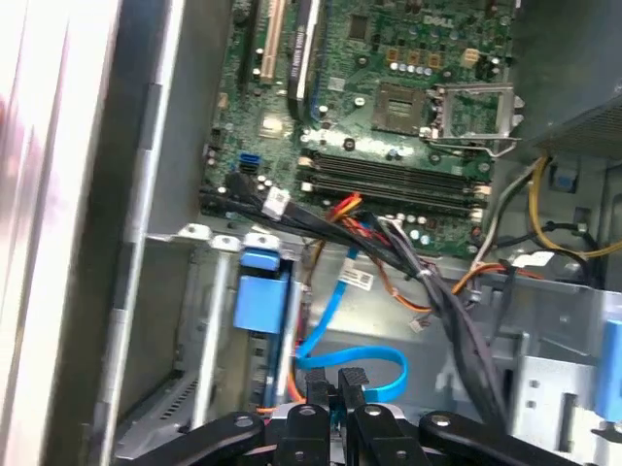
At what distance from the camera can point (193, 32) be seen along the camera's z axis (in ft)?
0.835

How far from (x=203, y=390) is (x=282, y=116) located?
0.233 m

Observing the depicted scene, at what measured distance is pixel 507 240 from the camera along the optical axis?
1.114ft

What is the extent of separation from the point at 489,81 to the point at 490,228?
129 millimetres

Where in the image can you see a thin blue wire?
[362, 353]

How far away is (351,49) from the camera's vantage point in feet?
1.107

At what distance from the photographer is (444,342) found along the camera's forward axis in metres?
0.345

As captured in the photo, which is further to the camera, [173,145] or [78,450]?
[173,145]

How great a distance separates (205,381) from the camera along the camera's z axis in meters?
0.193

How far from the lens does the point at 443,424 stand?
4.13 inches

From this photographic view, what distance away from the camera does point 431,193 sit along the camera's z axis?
32.4cm

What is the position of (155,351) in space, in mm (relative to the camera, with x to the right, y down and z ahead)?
(-112, 84, 281)

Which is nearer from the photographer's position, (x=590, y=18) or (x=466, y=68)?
(x=590, y=18)

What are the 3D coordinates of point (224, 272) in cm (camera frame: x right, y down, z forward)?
(-4.2, 1.8, 19.4)

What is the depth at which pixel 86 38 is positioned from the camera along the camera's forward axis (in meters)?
0.357

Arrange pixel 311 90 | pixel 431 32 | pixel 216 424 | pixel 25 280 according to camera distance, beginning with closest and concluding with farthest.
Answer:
pixel 216 424
pixel 311 90
pixel 431 32
pixel 25 280

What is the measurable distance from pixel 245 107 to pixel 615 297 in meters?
0.290

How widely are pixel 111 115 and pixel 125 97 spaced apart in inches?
0.41
